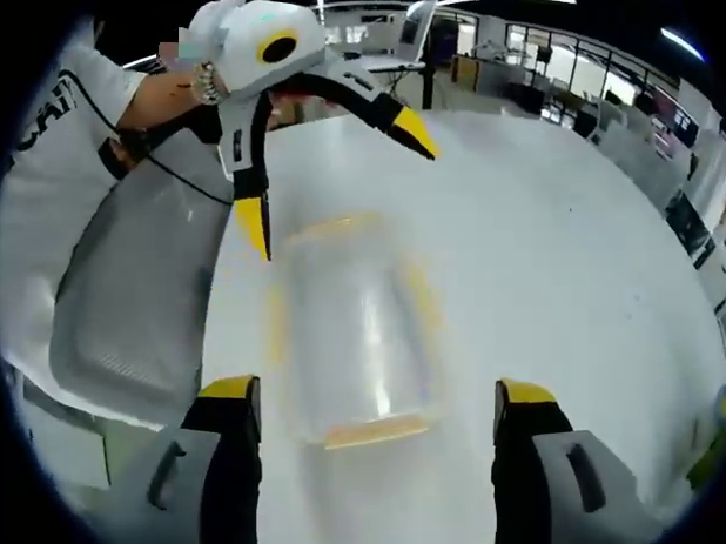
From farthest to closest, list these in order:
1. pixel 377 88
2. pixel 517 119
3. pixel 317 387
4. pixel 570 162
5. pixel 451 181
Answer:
pixel 517 119, pixel 570 162, pixel 451 181, pixel 317 387, pixel 377 88

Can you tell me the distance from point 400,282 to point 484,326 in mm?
100

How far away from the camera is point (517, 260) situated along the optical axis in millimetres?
268

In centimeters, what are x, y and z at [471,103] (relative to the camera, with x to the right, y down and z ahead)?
(167.1, -264.8, 297.6)

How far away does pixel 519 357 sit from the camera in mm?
199

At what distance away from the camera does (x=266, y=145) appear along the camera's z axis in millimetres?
526

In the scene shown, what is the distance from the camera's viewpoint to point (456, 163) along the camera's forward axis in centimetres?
40.3

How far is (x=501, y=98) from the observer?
3.432 m

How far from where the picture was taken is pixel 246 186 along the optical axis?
15.1 centimetres

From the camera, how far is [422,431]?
173 millimetres

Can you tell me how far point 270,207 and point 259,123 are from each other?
0.743 ft

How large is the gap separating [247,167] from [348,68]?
0.349ft

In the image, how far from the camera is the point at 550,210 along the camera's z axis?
32.2cm

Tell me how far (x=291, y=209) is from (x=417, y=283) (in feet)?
0.703

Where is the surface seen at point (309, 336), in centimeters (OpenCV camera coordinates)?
(-5.2, 6.3, 23.4)

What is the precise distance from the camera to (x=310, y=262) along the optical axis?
0.288 metres

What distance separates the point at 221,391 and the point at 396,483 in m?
0.164

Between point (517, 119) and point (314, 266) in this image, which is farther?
point (517, 119)

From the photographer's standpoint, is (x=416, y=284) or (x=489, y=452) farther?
(x=416, y=284)

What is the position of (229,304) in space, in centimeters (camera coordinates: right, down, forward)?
(-15.8, 3.8, 26.3)

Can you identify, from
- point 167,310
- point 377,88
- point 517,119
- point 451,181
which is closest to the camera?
point 377,88

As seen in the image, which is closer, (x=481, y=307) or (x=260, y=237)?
(x=260, y=237)

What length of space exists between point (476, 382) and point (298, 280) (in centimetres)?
21.3
